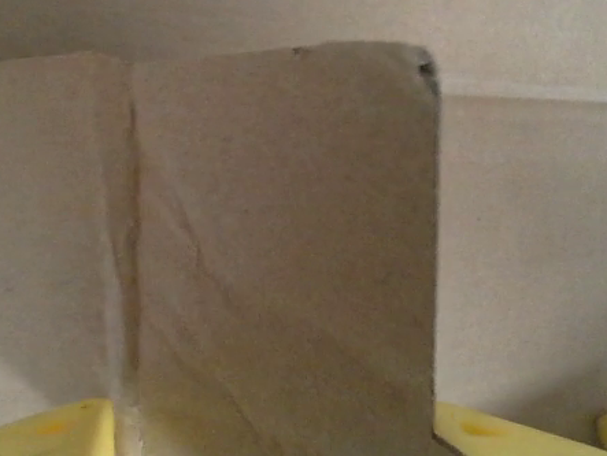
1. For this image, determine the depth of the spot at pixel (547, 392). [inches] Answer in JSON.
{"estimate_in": 8.3}
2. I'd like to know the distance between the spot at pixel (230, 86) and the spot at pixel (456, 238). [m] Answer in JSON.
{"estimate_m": 0.124}
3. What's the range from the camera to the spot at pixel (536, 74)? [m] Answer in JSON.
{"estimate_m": 0.186}
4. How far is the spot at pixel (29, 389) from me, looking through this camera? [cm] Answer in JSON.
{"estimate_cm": 12.3}
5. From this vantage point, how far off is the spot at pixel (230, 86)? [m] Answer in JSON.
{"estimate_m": 0.073}
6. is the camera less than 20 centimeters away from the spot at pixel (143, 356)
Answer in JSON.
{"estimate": true}
